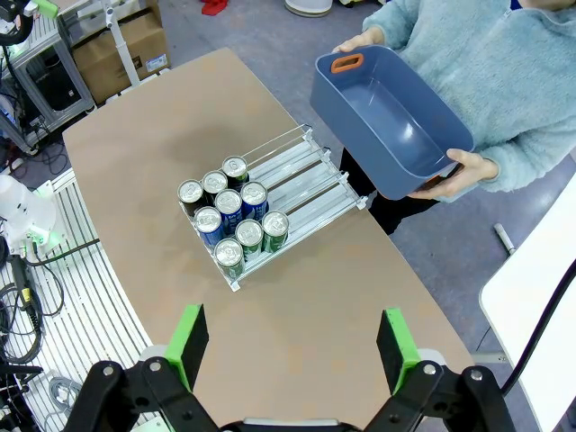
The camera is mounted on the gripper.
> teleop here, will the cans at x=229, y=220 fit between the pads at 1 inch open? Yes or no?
no
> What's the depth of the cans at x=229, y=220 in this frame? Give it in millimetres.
618 millimetres
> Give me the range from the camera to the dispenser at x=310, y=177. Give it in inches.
31.3 inches
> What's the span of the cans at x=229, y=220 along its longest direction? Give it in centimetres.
7.2 centimetres
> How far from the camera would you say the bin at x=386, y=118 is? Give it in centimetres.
61.3 centimetres
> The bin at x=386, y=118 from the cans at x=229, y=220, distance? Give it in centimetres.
37.5 centimetres
